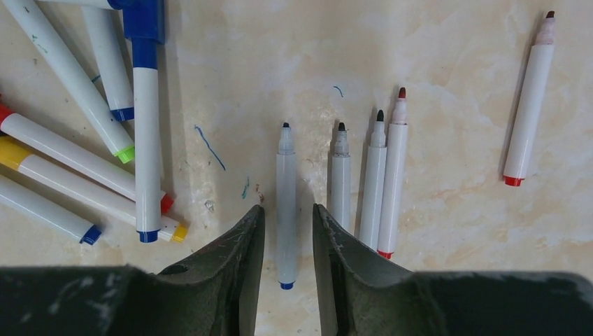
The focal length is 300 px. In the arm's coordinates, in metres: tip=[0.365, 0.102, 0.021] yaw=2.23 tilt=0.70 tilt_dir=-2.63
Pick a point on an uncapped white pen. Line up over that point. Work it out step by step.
Uncapped white pen: pixel (285, 168)
Going straight down, the gripper lands at: (288, 210)
Offset right in the picture ≈ -0.001 m
Offset up in the picture ≈ 0.021 m
Picture right, in the arm's axes = (cos(yaw), sin(yaw)) = (cos(2.23), sin(2.23)) = (-0.612, 0.790)
Picture up, in the arm's axes = (-sin(yaw), cos(yaw)) = (-0.790, -0.612)
Move = offset right × picture right + offset up × picture up = -0.001 × (-0.612, 0.790) + 0.021 × (-0.790, -0.612) = (-0.016, -0.014) m
Target = tip + move = (0.365, 0.102) + (-0.016, -0.014) = (0.349, 0.088) m
Length of the move = √((-0.016)² + (-0.014)²) = 0.021 m
Lined up already (within 0.02 m)? 0.021 ≥ 0.02, so no
